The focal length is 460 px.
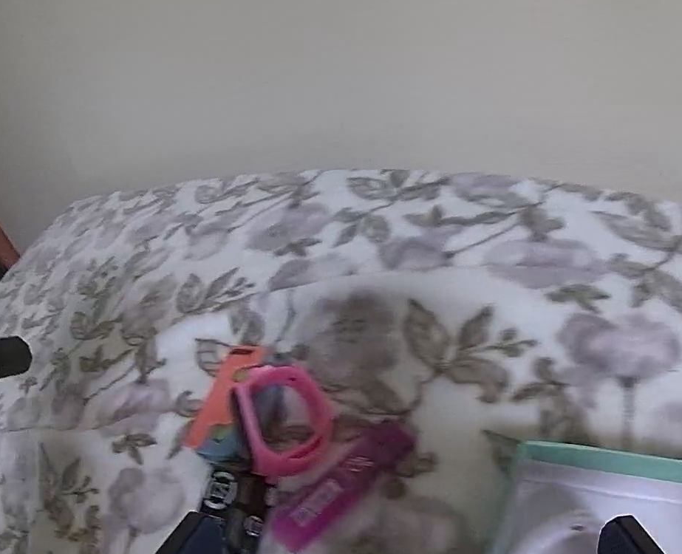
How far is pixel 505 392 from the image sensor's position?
0.21 metres

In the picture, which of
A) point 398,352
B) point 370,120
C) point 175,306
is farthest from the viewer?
point 370,120

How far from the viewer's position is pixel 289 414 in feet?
0.81

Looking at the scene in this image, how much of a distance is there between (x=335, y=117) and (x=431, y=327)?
0.823 ft

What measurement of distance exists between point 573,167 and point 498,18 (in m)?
0.13

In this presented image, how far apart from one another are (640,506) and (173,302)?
0.36 meters

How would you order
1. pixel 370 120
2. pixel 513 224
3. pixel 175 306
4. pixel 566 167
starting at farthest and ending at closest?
1. pixel 370 120
2. pixel 175 306
3. pixel 566 167
4. pixel 513 224

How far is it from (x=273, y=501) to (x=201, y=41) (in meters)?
0.46

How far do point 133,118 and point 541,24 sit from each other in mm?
517

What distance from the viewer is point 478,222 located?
1.038ft

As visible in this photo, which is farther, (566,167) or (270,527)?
(566,167)

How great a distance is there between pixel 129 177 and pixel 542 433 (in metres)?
0.66

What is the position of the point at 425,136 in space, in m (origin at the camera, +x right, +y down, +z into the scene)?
(0.069, -0.125, 0.381)

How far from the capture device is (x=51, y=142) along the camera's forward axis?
700 millimetres

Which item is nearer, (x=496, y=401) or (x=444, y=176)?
(x=496, y=401)

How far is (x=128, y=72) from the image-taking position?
20.58 inches

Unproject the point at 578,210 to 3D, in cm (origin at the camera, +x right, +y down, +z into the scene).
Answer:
(16.7, -5.5, 29.6)

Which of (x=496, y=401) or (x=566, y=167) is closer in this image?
(x=496, y=401)

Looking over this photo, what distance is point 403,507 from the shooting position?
18.6 centimetres

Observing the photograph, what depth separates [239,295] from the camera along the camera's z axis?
343 millimetres

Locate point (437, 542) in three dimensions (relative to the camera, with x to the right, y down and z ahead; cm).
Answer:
(4.0, 11.3, 16.9)

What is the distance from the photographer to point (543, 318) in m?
0.24

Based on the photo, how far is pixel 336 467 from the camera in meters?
0.20
